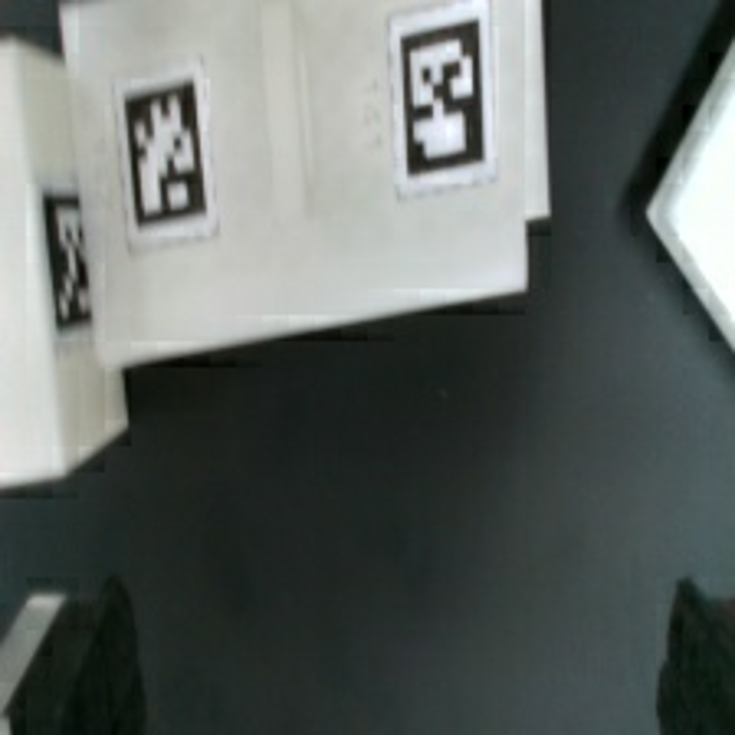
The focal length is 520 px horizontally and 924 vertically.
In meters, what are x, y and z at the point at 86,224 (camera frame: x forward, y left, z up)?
(0.144, 0.079, 0.021)

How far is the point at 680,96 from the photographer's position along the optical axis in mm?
138

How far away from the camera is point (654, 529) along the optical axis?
14.8 cm

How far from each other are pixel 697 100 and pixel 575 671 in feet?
0.313

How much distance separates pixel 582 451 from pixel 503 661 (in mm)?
42

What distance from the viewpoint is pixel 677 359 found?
144 millimetres

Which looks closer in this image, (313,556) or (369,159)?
(369,159)

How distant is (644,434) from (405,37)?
3.56 inches

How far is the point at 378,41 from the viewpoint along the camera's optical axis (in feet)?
0.439

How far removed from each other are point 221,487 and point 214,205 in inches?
1.94

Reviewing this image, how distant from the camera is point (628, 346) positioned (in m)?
0.145

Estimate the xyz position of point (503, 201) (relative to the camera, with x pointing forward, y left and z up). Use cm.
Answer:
(13.4, -3.4, 2.3)

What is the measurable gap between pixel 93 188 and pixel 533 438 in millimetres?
129

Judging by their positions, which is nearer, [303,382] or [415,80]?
[415,80]

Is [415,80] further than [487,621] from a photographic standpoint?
No

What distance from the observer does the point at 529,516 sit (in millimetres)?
151

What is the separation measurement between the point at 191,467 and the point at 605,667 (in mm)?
128

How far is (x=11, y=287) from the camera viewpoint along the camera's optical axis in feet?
0.422

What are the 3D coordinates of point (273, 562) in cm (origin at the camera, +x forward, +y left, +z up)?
(16.0, 3.0, -3.5)

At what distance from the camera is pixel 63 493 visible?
6.47 inches

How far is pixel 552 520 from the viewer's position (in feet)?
0.494
